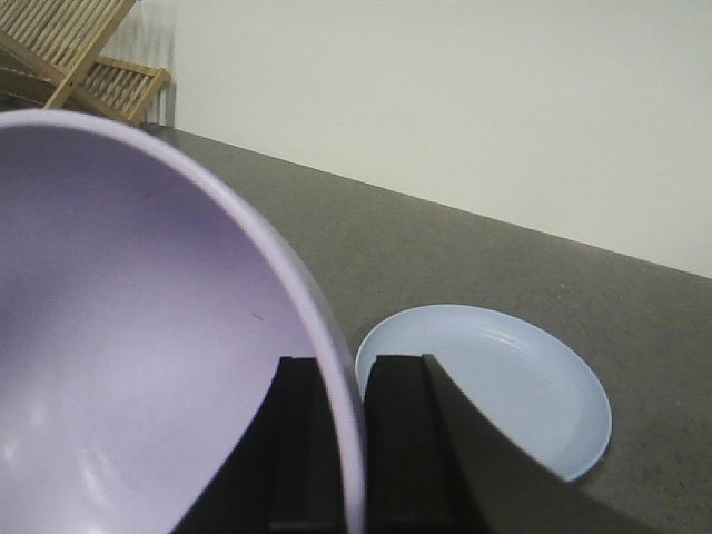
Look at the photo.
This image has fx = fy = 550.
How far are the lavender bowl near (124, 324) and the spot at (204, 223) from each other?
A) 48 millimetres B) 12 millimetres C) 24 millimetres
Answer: A
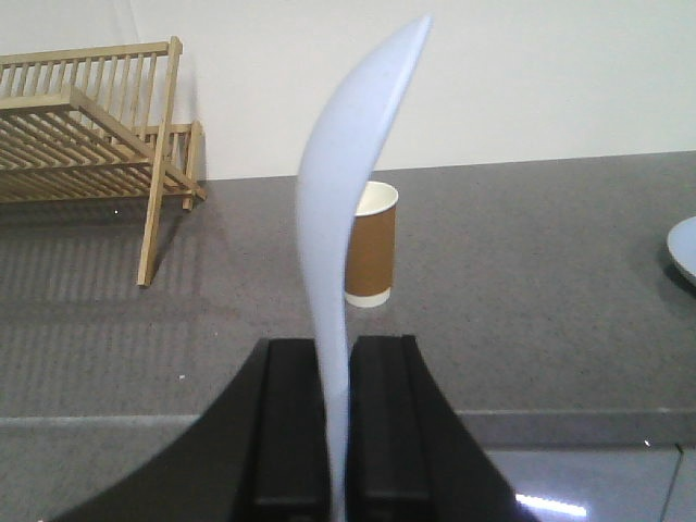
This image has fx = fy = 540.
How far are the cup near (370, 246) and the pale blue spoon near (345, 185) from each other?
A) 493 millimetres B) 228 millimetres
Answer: A
